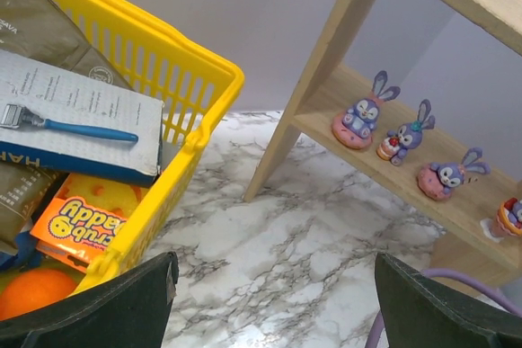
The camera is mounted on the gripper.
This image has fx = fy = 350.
Is the orange at pixel (36, 293) sitting left or right of the fingertips?
=> left
